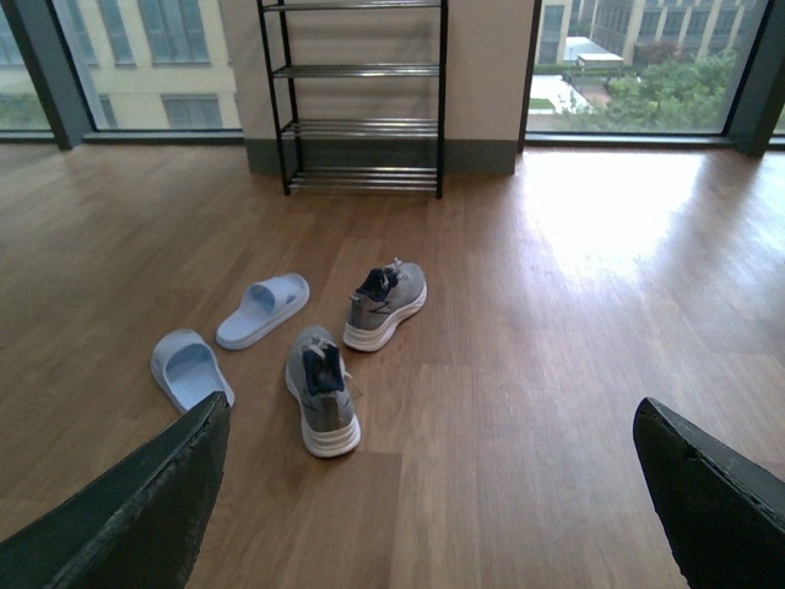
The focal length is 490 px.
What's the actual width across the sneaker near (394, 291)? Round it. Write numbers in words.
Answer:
Four inches
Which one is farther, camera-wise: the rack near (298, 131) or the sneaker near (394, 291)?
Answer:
The rack
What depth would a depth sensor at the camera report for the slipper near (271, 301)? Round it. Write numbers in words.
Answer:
Thirty-eight inches
